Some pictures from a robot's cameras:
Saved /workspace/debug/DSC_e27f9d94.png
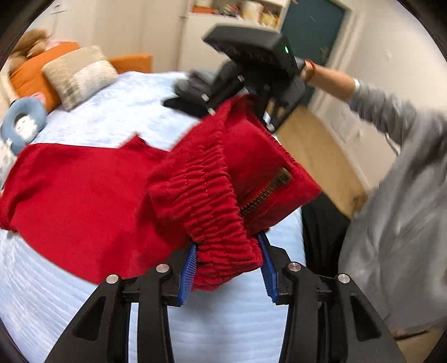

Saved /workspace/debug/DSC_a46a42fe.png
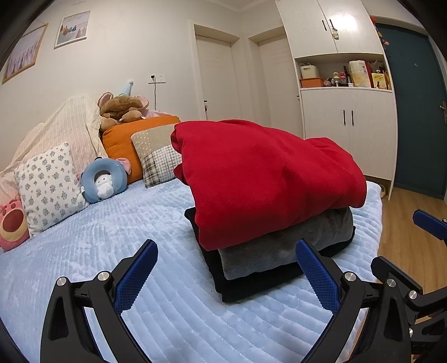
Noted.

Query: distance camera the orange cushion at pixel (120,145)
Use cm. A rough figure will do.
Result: 89 centimeters.
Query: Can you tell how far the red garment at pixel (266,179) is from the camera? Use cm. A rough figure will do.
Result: 16 centimeters.
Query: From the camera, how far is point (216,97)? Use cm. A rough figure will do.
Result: 189 centimeters.
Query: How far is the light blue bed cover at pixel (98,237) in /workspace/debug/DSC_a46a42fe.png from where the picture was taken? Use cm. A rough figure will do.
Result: 37 centimeters.
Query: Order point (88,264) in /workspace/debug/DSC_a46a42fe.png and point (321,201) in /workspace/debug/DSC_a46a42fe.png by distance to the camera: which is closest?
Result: Point (321,201) in /workspace/debug/DSC_a46a42fe.png.
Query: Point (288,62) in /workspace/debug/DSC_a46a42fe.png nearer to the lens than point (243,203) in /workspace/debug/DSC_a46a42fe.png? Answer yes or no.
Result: No.
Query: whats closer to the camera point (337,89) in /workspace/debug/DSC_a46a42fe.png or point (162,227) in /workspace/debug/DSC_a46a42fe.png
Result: Point (162,227) in /workspace/debug/DSC_a46a42fe.png.
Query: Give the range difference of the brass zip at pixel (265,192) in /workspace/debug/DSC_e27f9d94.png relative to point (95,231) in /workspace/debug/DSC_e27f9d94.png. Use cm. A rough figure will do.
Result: -13 centimeters.
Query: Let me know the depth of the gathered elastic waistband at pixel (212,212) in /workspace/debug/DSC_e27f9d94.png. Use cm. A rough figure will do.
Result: 9 centimeters.
